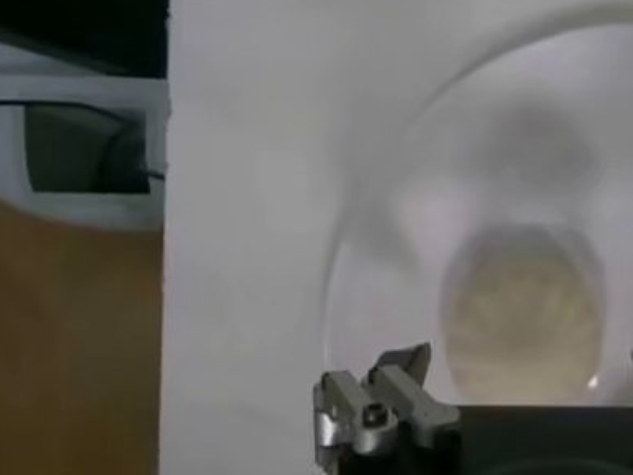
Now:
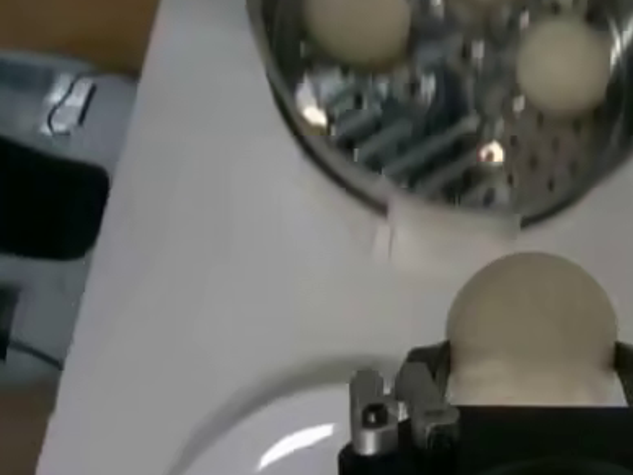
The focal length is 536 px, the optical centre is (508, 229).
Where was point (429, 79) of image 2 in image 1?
out of view
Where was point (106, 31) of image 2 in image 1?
out of view
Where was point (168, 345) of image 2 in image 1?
[310, 12]
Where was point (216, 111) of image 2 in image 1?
out of view
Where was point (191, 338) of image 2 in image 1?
out of view
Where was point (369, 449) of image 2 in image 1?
on the gripper
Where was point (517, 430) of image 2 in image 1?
on the gripper
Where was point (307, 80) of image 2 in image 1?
out of view
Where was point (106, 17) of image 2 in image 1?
out of view
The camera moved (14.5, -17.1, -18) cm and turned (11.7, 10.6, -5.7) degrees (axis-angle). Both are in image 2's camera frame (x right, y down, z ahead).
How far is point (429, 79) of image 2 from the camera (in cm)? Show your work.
Match in image 1: out of view, so can't triangulate
Depth ≈ 41.4 cm
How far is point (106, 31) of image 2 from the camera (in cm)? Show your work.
Match in image 1: out of view, so can't triangulate
Depth ≈ 119.0 cm
